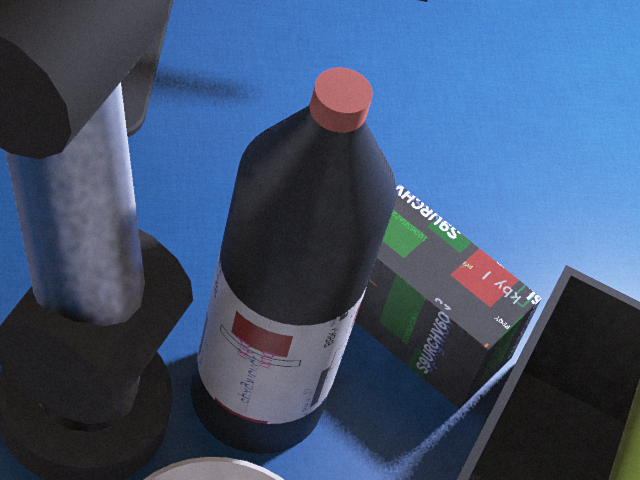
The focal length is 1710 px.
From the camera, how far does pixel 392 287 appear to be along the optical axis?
111.3 centimetres

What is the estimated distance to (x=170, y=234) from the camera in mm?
1184

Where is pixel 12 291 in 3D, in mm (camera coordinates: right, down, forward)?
(-204, 34, 1136)

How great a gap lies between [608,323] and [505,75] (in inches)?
11.77

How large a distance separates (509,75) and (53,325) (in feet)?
1.669

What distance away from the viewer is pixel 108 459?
3.410 ft

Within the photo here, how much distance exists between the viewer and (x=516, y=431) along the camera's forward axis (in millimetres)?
1137

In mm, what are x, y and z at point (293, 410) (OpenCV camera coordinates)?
(-16, 105, 1058)

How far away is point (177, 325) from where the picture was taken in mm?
1142

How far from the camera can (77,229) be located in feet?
2.928

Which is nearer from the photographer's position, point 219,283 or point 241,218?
point 241,218

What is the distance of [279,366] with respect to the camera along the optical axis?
1010 millimetres

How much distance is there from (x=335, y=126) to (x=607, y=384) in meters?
0.353

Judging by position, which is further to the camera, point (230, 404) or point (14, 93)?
point (230, 404)

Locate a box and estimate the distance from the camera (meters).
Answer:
(443, 302), 1.096 meters

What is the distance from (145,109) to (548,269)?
0.311m

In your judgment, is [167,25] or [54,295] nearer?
[54,295]

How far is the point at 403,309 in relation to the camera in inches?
44.04
